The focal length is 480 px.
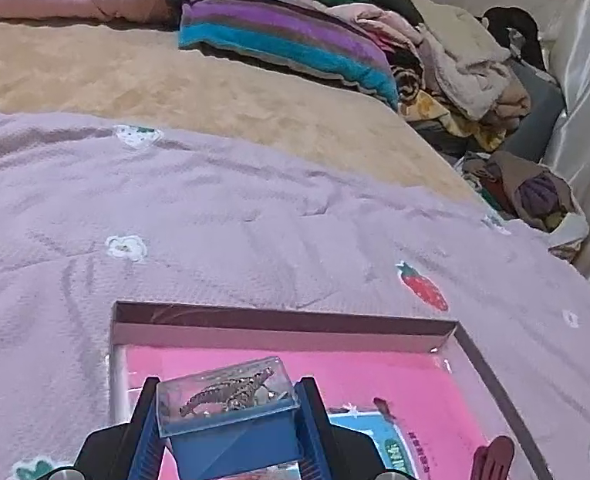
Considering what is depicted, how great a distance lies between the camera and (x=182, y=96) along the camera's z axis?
745 mm

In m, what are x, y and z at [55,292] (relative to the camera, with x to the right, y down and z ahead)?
(-0.166, 0.035, 0.300)

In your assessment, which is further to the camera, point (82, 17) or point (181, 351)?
point (82, 17)

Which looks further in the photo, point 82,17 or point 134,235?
point 82,17

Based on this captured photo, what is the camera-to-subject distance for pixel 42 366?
0.25 m

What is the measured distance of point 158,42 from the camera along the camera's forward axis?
1.00m

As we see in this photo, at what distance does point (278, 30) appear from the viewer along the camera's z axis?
1081mm

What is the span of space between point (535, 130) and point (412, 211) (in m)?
1.51

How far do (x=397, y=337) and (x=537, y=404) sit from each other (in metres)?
0.18

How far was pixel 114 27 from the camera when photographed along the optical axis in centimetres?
104.5

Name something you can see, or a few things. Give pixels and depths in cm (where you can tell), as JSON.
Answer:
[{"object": "dark red clip", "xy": [490, 468], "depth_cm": 31.0}, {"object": "shallow pink-lined tray", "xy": [282, 320], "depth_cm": 34.4}, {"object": "clear lid", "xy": [227, 390]}]

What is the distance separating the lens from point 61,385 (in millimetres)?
249

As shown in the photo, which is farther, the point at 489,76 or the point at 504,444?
the point at 489,76

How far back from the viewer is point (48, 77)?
0.66 metres

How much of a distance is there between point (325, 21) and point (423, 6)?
947 millimetres

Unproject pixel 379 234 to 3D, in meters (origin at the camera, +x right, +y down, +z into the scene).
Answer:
(0.102, -0.007, 0.568)

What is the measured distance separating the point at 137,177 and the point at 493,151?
1.74 metres

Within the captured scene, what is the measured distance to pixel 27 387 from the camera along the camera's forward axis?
9.28 inches
